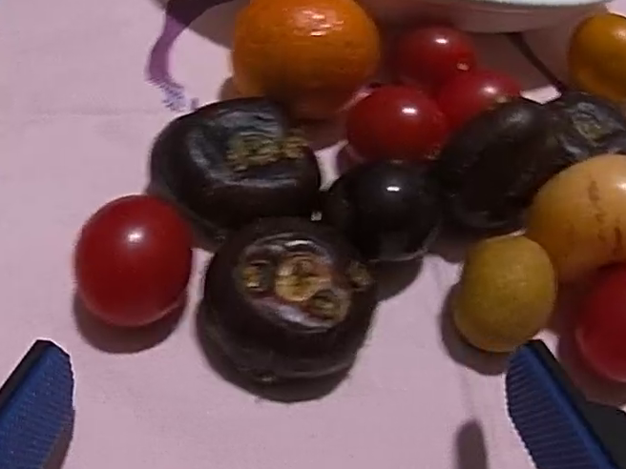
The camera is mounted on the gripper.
- Of the large orange near column 303, row 43 and the dark fruit near column 383, row 206, which is smaller once you account for perspective?
= dark fruit
- To put the red fruit near column 134, row 257 at the large orange near column 303, row 43, which way in the frame must it move? Answer with up or down.
= up
- Does the width of the red fruit near column 134, row 257 fall short of 6 cm? (Y/N)
= Y
- To put the dark fruit near column 383, row 206 at the large orange near column 303, row 43, which way in the frame must it move? Answer with up or down.
= up
- To get the red fruit near column 134, row 257 over to the dark fruit near column 383, row 206, would it have to go right or left in the image?
= right
- In comparison with the large orange near column 303, row 43, is the red fruit near column 134, row 257 positioned left or right in the photo?
= left
